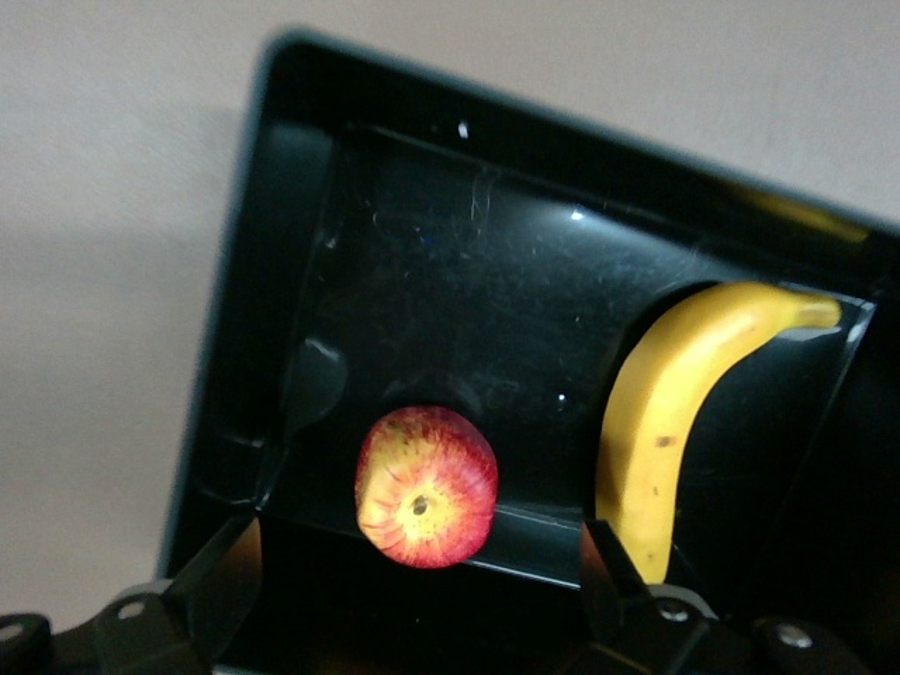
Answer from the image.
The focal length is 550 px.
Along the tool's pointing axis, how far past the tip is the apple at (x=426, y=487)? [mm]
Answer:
approx. 76 mm
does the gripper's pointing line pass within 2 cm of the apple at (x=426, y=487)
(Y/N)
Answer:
Y
